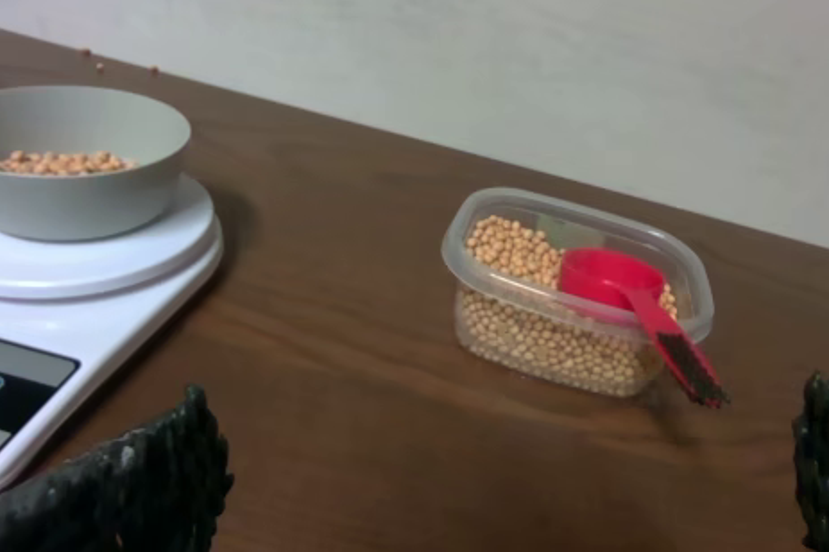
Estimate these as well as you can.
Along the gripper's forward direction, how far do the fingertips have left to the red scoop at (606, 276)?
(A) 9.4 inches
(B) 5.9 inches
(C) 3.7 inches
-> A
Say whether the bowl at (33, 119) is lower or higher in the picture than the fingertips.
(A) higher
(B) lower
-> A
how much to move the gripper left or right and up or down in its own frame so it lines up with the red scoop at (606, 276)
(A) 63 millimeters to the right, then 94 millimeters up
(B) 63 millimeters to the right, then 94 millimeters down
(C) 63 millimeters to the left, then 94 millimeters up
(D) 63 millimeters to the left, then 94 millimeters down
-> B
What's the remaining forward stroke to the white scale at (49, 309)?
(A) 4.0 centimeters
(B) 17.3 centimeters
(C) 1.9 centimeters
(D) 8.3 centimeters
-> B
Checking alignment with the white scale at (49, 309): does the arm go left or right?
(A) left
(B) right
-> A
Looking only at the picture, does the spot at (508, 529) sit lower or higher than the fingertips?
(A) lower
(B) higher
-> A
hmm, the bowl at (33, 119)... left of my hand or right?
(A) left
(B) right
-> A
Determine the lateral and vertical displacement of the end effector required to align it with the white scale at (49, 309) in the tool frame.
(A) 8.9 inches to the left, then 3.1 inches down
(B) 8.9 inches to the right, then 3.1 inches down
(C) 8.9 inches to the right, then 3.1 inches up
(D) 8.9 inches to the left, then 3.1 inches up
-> A
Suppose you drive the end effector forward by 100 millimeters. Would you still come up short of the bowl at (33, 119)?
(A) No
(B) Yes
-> B
